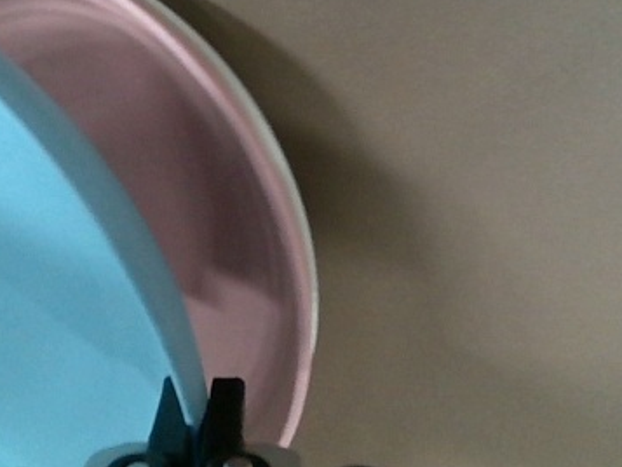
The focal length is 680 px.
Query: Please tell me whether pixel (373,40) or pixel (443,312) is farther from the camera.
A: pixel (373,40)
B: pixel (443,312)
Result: B
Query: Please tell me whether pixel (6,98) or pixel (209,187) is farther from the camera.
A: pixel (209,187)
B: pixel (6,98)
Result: A
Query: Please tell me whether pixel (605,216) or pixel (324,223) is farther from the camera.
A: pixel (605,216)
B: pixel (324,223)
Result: B
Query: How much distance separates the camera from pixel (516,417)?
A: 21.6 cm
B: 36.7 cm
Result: A
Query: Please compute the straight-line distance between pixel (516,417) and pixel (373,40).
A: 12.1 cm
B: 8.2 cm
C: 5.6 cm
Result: A
